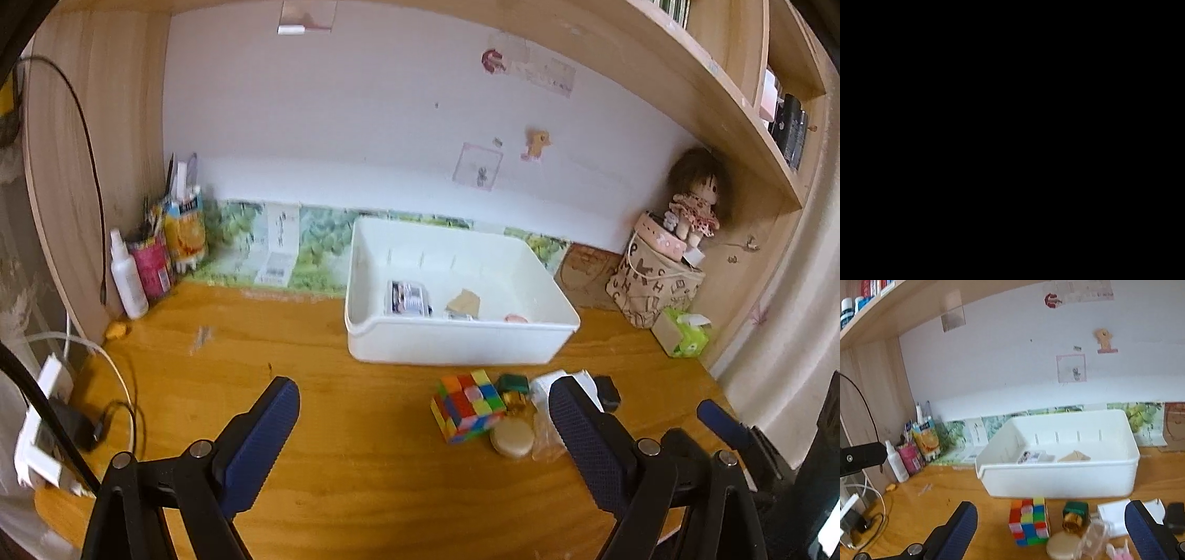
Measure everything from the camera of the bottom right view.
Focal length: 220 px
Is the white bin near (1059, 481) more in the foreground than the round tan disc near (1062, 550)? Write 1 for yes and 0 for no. 0
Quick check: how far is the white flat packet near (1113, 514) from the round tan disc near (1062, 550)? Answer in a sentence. The real-world distance between the white flat packet near (1113, 514) and the round tan disc near (1062, 550) is approximately 3.8 inches.
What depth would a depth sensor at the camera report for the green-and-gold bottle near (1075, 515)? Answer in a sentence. From the look of it, the green-and-gold bottle near (1075, 515) is 11.7 inches from the camera.
